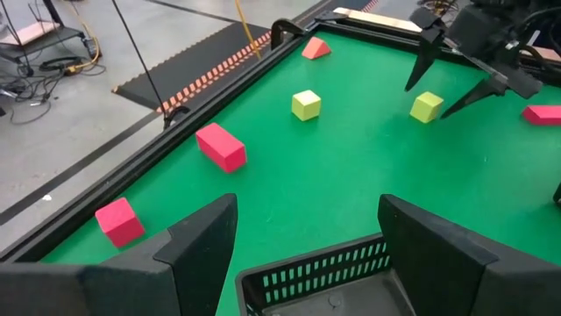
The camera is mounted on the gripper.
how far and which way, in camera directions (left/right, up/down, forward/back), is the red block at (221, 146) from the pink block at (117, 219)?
Right 8.3 cm, then up 7.4 cm, then forward 7.3 cm
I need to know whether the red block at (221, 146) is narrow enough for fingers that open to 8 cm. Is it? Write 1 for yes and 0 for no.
1
